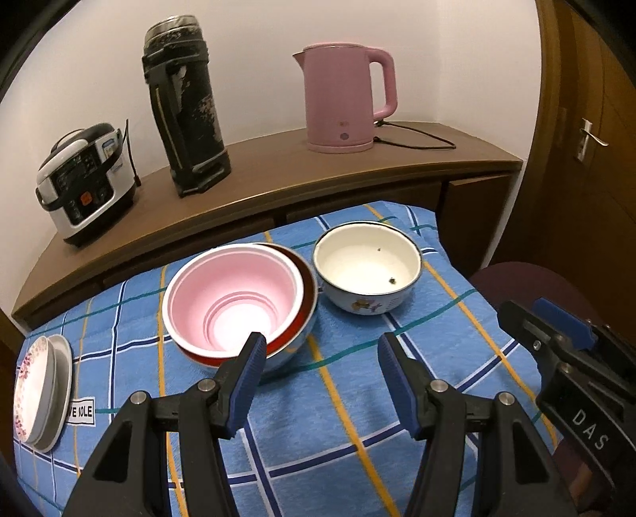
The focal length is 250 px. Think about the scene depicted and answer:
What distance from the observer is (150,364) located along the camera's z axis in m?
0.200

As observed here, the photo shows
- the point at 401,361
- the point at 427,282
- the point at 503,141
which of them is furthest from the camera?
the point at 503,141

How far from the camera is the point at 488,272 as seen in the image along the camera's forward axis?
44.3 cm

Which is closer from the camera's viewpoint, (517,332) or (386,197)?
(517,332)

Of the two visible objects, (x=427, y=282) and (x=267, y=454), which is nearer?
(x=267, y=454)

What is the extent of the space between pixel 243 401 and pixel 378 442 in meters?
0.129

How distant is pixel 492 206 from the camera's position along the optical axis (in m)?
0.554

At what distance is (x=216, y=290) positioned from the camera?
22.5 cm

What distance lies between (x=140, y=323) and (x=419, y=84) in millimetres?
1001

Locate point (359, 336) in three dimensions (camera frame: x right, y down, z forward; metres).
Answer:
(0.036, 0.058, 0.218)

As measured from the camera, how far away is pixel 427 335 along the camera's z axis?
0.694 feet

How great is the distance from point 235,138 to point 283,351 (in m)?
0.658

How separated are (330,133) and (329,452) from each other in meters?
0.480

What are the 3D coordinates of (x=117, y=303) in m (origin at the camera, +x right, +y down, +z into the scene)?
(-0.292, 0.043, 0.259)

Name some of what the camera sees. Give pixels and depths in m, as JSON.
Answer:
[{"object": "wooden sideboard", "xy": [279, 174], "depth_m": 0.376}, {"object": "pink bowl", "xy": [235, 294], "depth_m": 0.234}, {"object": "blue checked tablecloth", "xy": [279, 457], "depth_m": 0.145}, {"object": "red-rimmed bowl", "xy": [306, 278], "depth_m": 0.194}, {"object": "white enamel bowl", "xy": [368, 262], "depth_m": 0.278}]

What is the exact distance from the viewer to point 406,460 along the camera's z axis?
135 mm

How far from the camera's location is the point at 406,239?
0.243 metres

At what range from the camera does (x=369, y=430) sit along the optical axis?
158 millimetres
